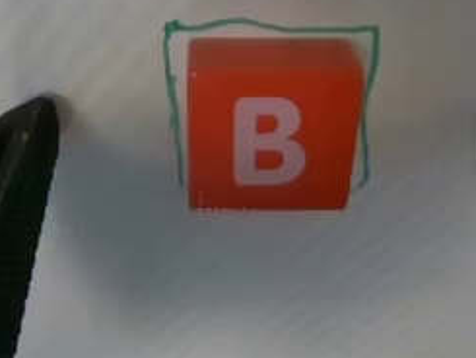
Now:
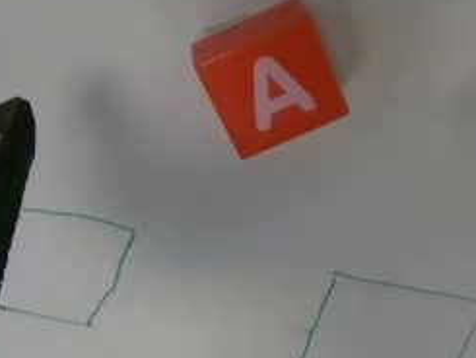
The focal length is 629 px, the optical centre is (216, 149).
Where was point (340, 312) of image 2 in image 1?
out of view
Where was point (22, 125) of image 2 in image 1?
on the gripper
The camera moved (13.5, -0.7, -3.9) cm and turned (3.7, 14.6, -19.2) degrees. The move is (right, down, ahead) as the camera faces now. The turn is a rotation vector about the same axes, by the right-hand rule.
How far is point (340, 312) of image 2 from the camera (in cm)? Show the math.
Same point in image 1: out of view, so can't triangulate
Estimated depth ~ 20.7 cm
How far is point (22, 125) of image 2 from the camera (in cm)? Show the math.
Same point in image 1: it moves with the camera, so can't triangulate
Estimated depth ~ 12.0 cm
